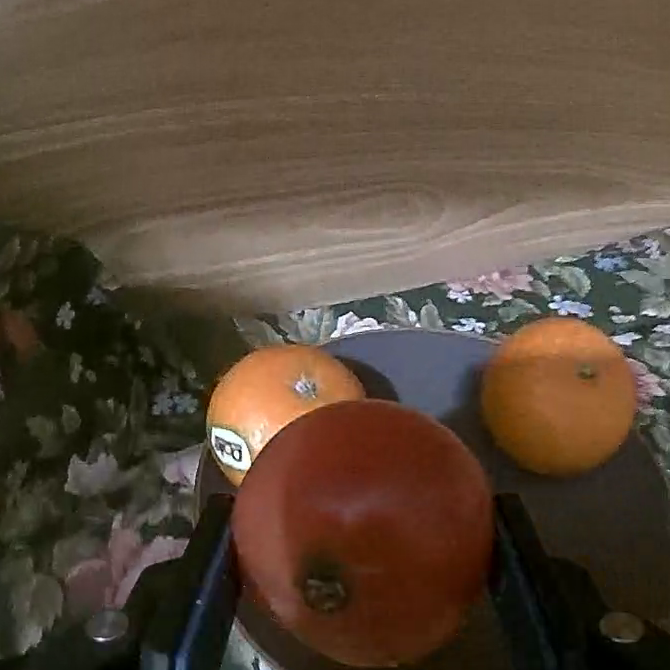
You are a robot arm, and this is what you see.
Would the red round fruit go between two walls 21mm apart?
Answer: no
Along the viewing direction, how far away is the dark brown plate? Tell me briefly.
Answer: Along the camera's viewing axis, the dark brown plate is 239mm out.
